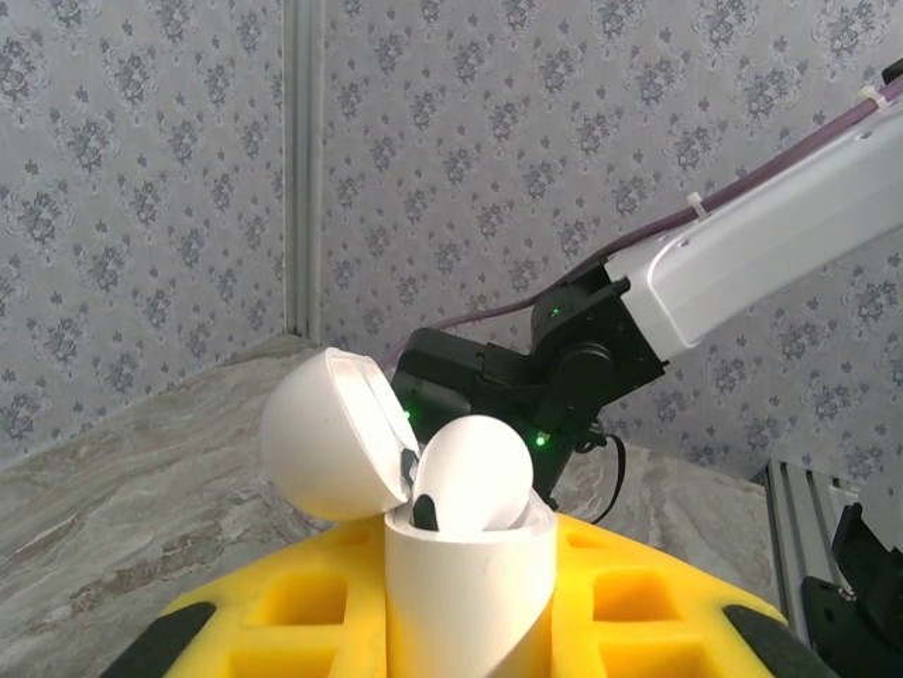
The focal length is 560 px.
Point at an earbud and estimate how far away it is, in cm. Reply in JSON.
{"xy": [474, 472], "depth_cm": 6.8}
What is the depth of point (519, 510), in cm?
6.9
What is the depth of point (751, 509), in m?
0.611
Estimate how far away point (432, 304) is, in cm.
82.6
